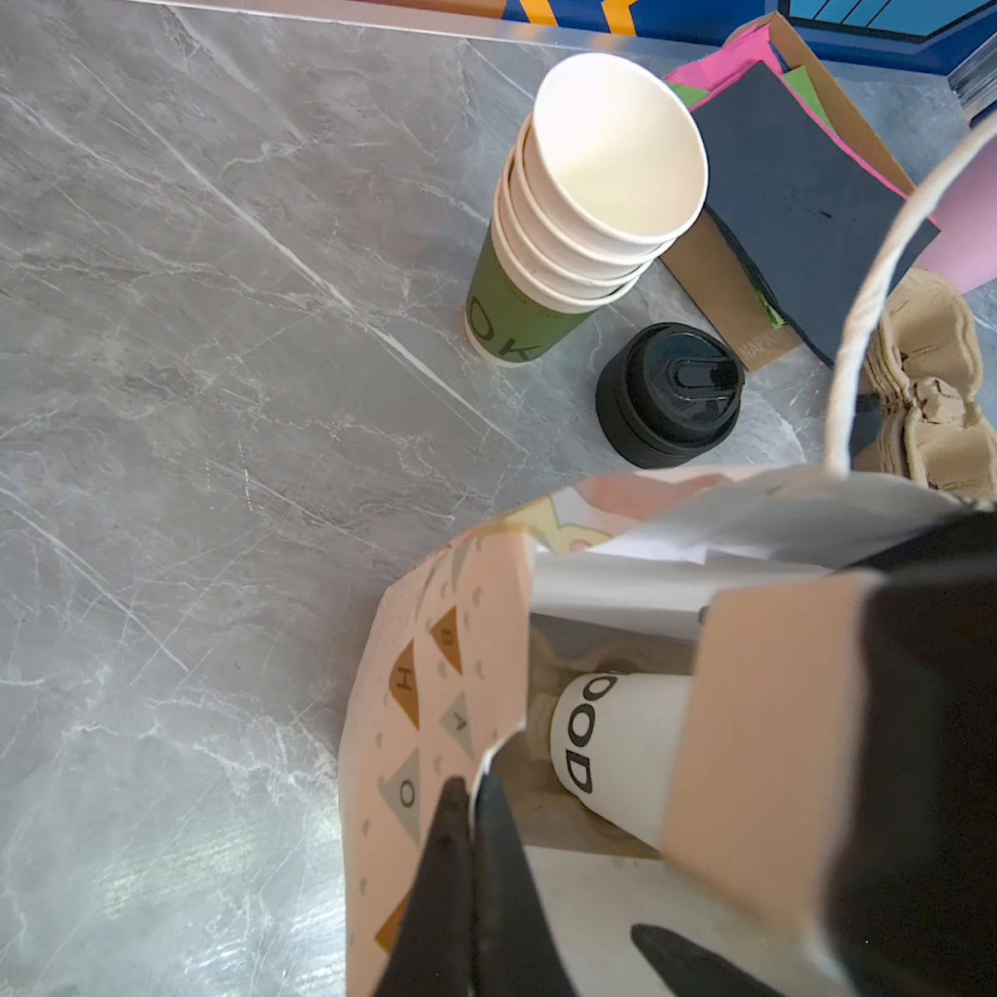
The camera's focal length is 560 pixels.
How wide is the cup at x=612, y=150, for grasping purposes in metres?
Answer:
~0.086 meters
